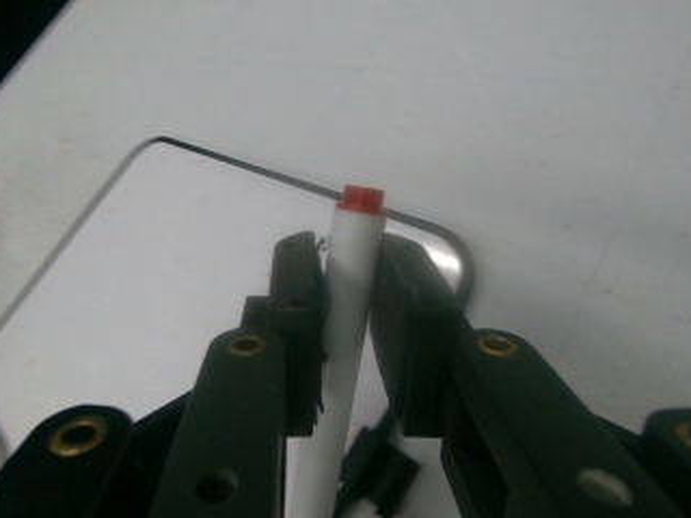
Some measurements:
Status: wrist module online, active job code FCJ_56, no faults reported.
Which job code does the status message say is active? The active job code is FCJ_56.
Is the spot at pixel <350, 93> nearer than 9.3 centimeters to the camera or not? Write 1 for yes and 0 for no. 0
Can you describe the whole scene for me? Two dark gripper fingers with brass-coloured fittings are holding a white, pen-like stick with a red end. Behind it, a flat white board with rounded corners and a thin dark and silvery edge lies on a whitish surface. Something small and black is partly visible below, between the fingers.
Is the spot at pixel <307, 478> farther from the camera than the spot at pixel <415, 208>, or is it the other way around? The spot at pixel <415, 208>.
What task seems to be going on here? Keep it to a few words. Gripping a pen over a whiteboard
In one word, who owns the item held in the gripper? Unknown
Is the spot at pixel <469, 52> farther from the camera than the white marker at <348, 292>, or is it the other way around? The spot at pixel <469, 52>.
